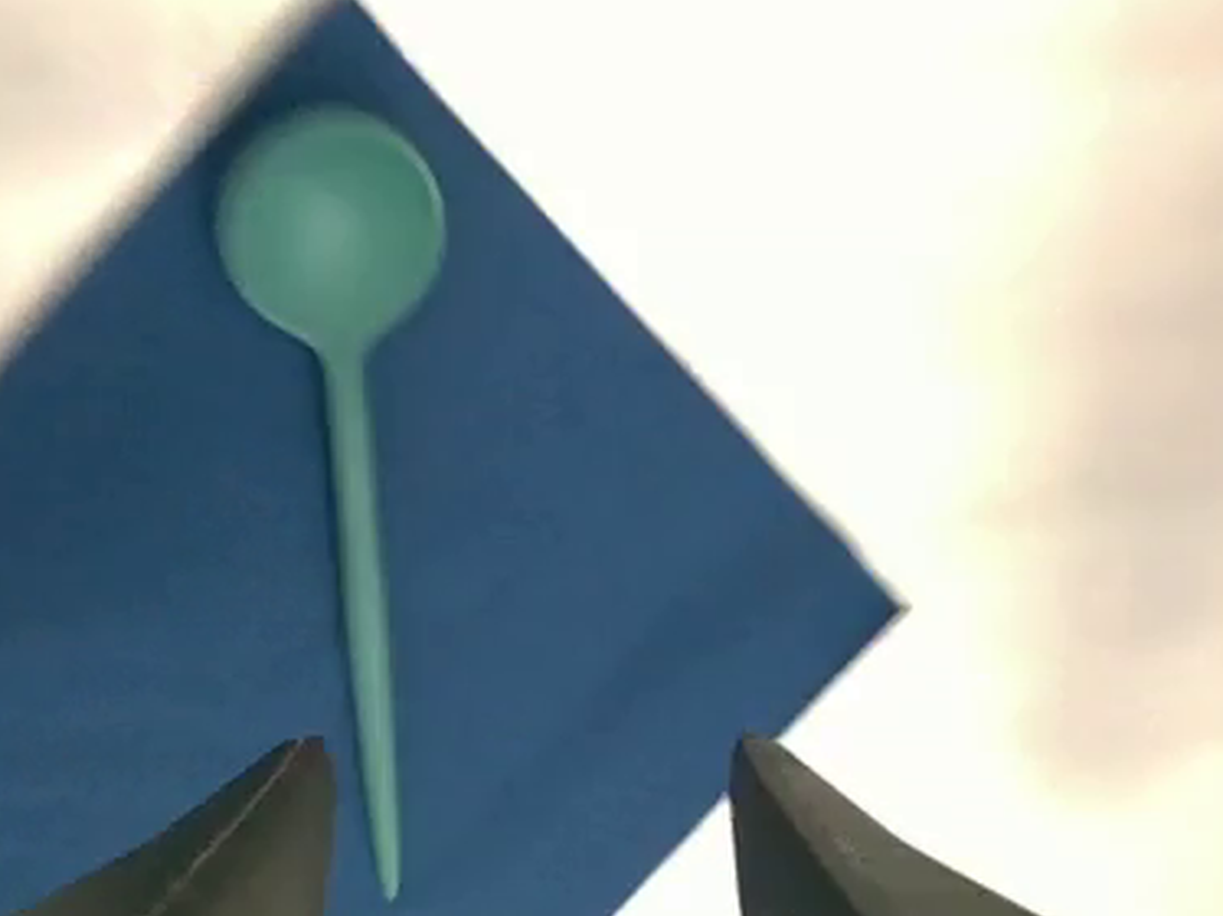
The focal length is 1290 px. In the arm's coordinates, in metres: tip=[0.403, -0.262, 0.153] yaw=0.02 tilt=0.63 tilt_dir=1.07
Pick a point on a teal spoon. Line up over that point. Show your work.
Teal spoon: at (331, 217)
Spot straight below the gripper: (312, 482)
Error right in the image ≈ 0.005 m
Error up in the image ≈ 0.055 m
Image right, in the arm's axes = (cos(yaw), sin(yaw)) = (cos(0.02), sin(0.02)) = (1.000, 0.020)
Image up, in the arm's axes = (-sin(yaw), cos(yaw)) = (-0.020, 1.000)
Move = error right × image right + error up × image up = 0.005 × (1.000, 0.020) + 0.055 × (-0.020, 1.000) = (0.004, 0.055) m
Goal = tip + move = (0.403, -0.262) + (0.004, 0.055) = (0.407, -0.207) m
Distance to move = √(0.004² + 0.055²) = 0.055 m
Lined up to begin with (within 0.02 m)? 0.055 ≥ 0.02, so no
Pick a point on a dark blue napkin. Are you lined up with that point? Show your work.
Dark blue napkin: at (80, 619)
Spot straight below the gripper: (312, 482)
Error right in the image ≈ -0.051 m
Error up in the image ≈ -0.025 m
Image right, in the arm's axes = (cos(yaw), sin(yaw)) = (cos(0.02), sin(0.02)) = (1.000, 0.020)
Image up, in the arm's axes = (-sin(yaw), cos(yaw)) = (-0.020, 1.000)
Move = error right × image right + error up × image up = -0.051 × (1.000, 0.020) + (-0.025) × (-0.020, 1.000) = (-0.050, -0.026) m
Goal = tip + move = (0.403, -0.262) + (-0.050, -0.026) = (0.353, -0.288) m
Distance to move = √((-0.050)² + (-0.026)²) = 0.056 m
Lined up (within 0.02 m)? 0.056 ≥ 0.02, so no
